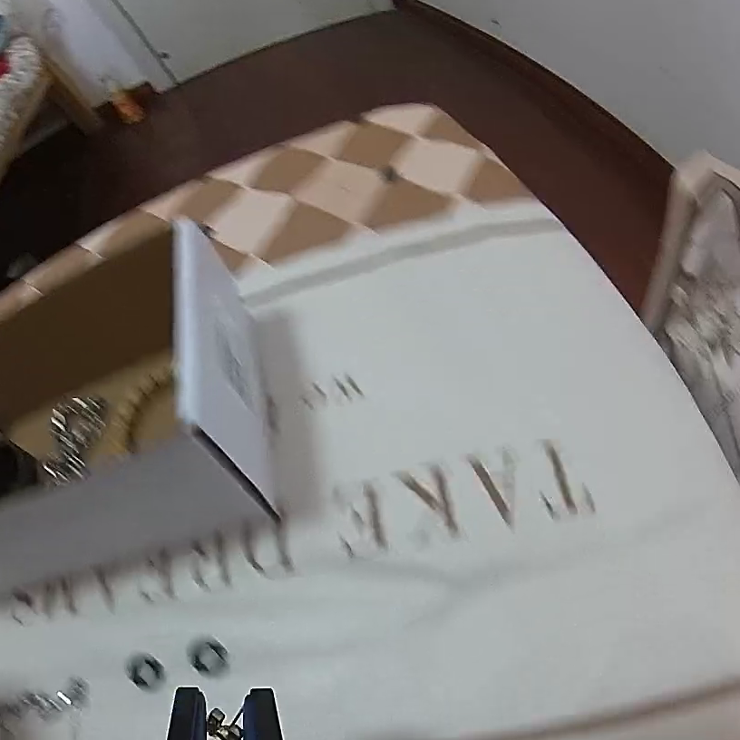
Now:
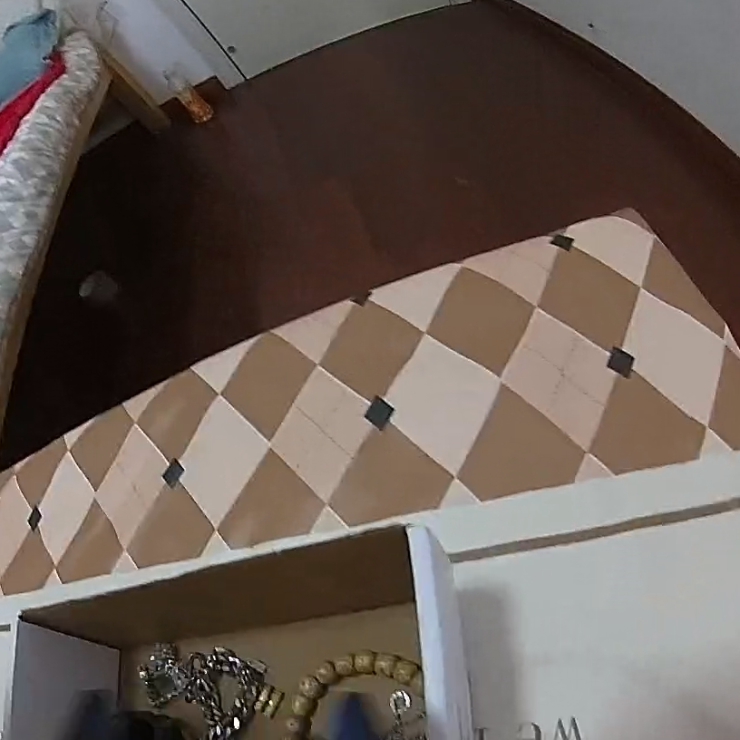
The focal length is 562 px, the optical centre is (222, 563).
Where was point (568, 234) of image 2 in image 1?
[363, 115]
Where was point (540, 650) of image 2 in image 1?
[316, 338]
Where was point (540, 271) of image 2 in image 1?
[335, 138]
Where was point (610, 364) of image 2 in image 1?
[380, 177]
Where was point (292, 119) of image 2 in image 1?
[213, 116]
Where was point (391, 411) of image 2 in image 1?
[212, 231]
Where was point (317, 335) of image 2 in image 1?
[168, 203]
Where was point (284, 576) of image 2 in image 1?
[106, 292]
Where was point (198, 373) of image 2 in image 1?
[80, 244]
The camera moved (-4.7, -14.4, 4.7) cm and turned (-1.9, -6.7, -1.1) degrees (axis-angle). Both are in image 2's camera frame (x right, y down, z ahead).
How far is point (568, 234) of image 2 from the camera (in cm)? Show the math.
In image 1: (363, 115)
Lens distortion: too large to triangulate
Depth: about 21.8 cm
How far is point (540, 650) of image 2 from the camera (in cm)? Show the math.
In image 1: (316, 338)
Lens distortion: too large to triangulate
Depth: about 18.6 cm
